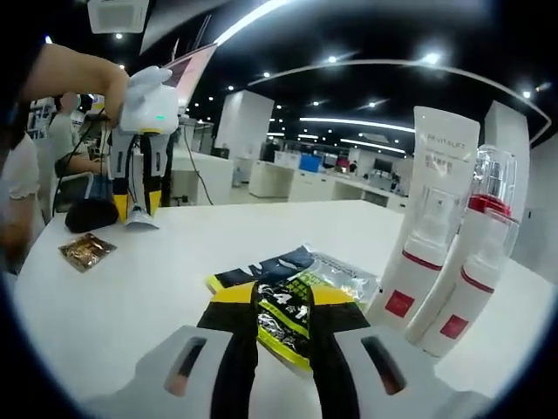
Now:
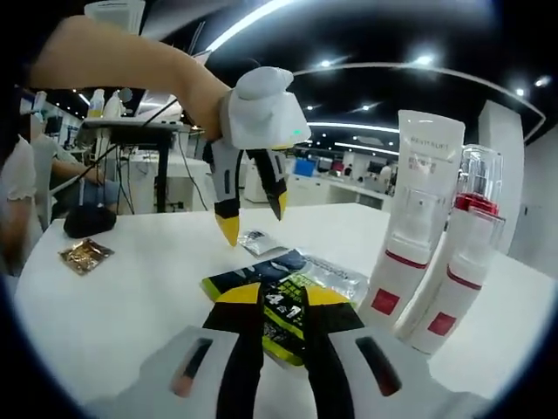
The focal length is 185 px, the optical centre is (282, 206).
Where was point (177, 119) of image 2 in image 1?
[182, 112]
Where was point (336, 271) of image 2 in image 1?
[344, 270]
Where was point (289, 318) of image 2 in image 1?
[298, 318]
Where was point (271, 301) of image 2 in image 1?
[279, 300]
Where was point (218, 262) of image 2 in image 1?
[224, 259]
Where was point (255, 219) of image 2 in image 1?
[260, 215]
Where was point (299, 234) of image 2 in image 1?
[306, 230]
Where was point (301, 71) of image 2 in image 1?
[306, 66]
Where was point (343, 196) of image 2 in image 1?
[348, 193]
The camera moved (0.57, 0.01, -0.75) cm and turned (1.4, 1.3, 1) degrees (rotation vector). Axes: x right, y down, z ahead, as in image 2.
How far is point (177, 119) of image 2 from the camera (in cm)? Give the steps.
Same point in image 1: (182, 112)
Lens distortion: too large to triangulate
Depth ≈ 36.1 cm
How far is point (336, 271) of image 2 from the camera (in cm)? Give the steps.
Same point in image 1: (344, 270)
Lens distortion: too large to triangulate
Depth ≈ 23.9 cm
